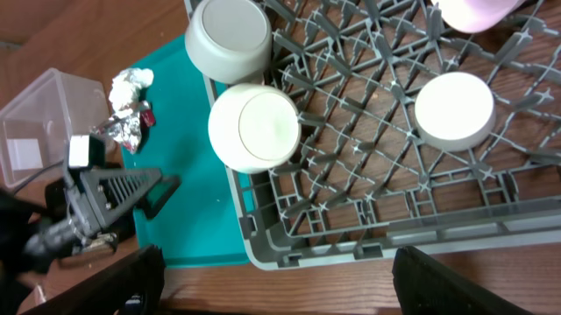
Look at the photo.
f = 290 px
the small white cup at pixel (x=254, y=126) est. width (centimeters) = 11
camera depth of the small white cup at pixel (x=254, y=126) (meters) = 0.33
